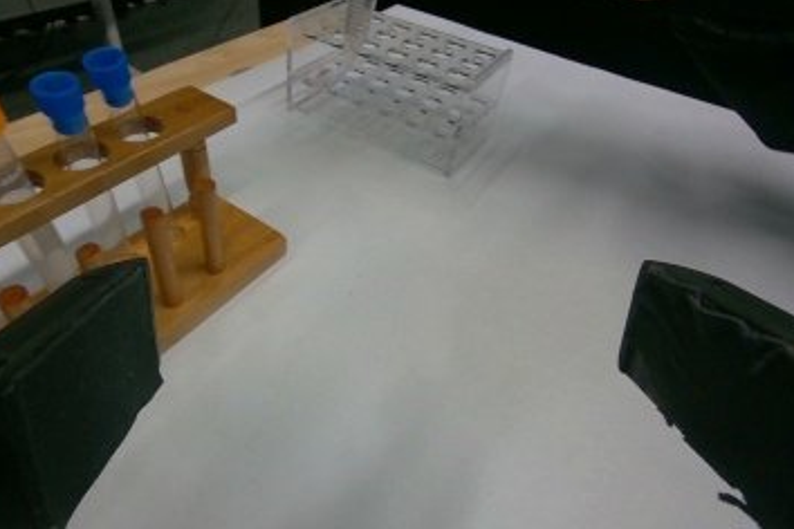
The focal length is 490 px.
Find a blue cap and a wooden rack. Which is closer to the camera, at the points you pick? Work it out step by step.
Blue cap: at (104, 61), depth ≈ 20.0 cm
Wooden rack: at (189, 115), depth ≈ 23.8 cm
Depths: 20.0 < 23.8
Closer: blue cap
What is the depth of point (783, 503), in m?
0.061
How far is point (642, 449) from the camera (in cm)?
22.5
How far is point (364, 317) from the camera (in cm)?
26.8
